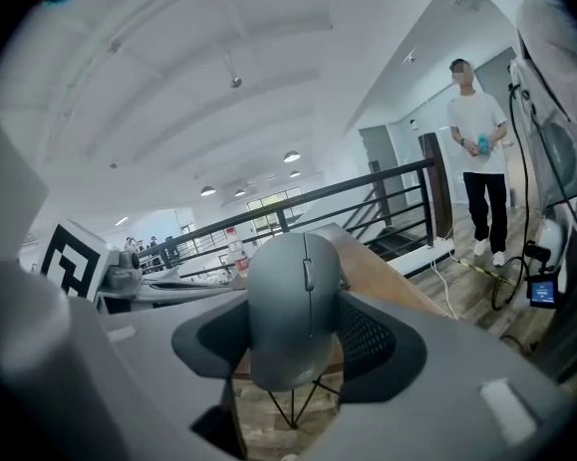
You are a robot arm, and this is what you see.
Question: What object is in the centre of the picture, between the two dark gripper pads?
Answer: A computer mouse

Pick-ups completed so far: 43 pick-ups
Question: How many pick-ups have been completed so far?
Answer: 43 pick-ups have been completed so far.

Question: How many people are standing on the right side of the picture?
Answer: One

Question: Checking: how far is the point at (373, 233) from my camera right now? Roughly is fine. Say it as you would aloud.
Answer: nine feet

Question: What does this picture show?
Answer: A gripper holds a grey computer mouse in a bright white room with a dark railing, while a person in a white T-shirt stands to the right.

